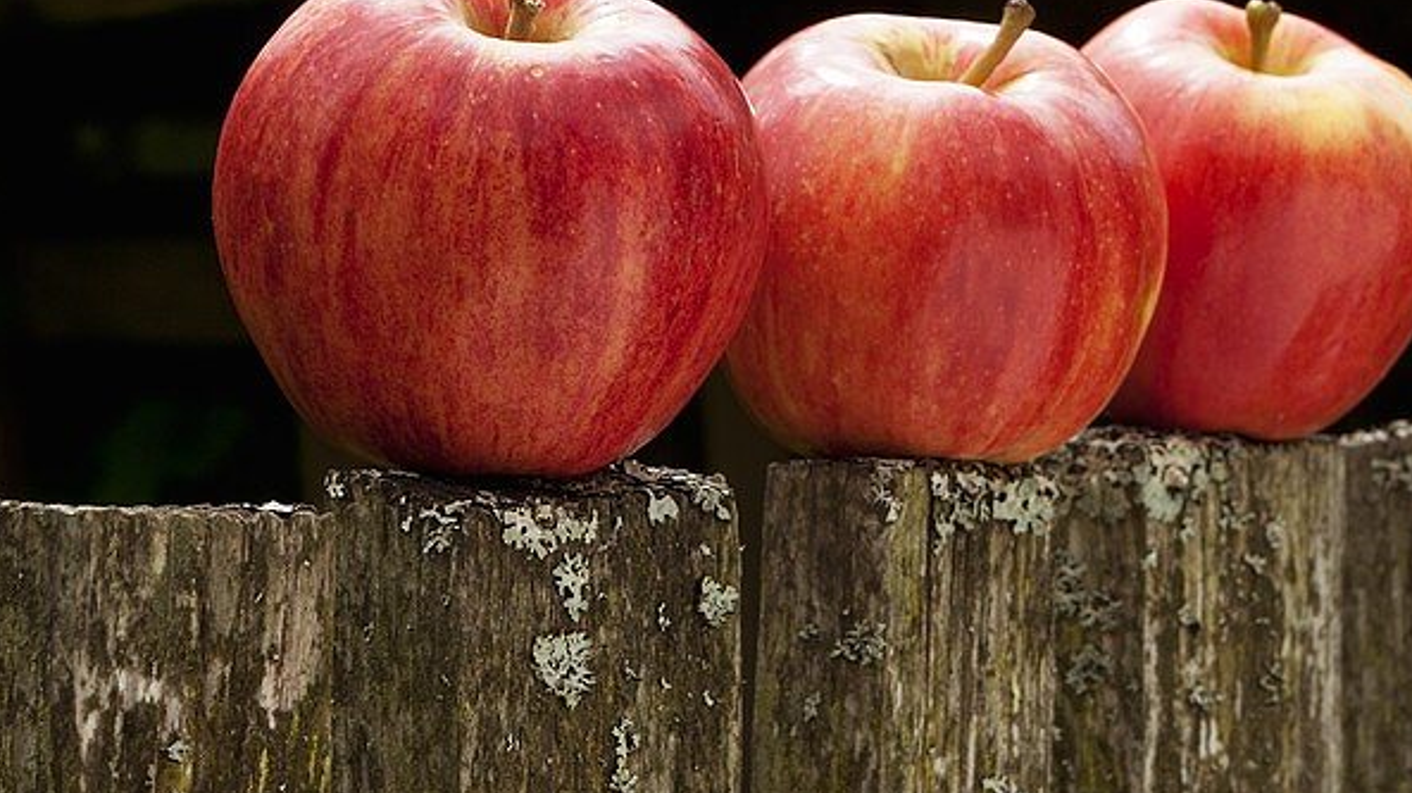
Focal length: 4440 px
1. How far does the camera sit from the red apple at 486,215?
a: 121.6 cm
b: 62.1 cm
b
